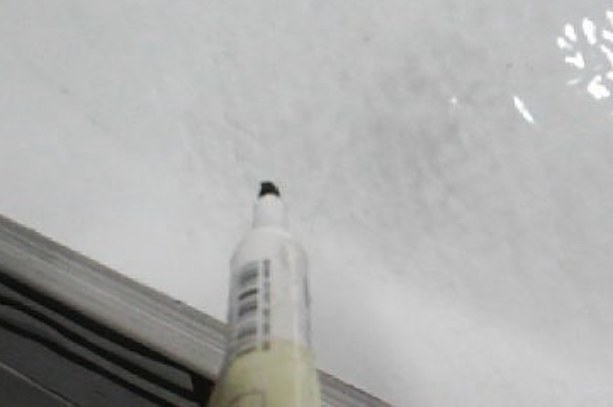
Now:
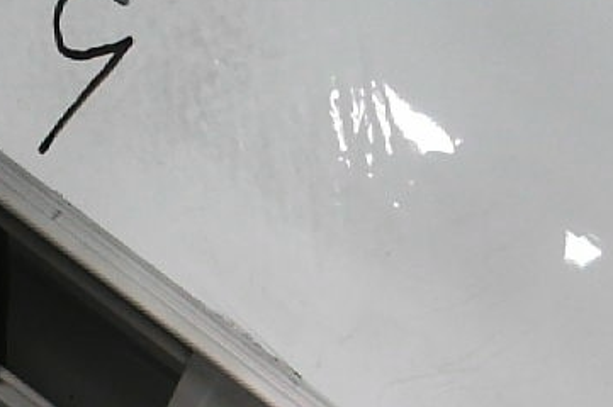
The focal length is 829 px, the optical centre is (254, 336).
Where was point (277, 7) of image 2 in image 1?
out of view
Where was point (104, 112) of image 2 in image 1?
[303, 222]
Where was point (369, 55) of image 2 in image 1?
out of view
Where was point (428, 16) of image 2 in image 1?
out of view
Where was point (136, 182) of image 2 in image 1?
[371, 307]
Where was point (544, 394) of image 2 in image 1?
out of view
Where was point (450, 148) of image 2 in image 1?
out of view
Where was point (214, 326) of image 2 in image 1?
out of view
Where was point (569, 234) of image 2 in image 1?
out of view
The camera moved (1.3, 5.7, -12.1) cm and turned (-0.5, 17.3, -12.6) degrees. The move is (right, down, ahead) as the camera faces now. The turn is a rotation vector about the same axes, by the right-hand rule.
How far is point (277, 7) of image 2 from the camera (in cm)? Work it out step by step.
Match in image 1: out of view, so can't triangulate
Estimated depth ~ 32.8 cm
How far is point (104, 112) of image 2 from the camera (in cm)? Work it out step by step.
Match in image 1: (303, 222)
Lens distortion: small
With the camera's turn undone = (303, 222) rotated by (0.5, -17.3, 12.6) degrees = (76, 198)
Disparity in y = 198 - 112 = 86 px
Pixels from centre = 198 - 336 = -138 px
Depth = (focal length * move down - pixels from centre * move ahead) / disparity = (829 * 5.7 - (-138) * (-12.1)) / 86 = (4725.3 - 1669.8) / 86 = 3055.5 / 86 = 35.5 cm
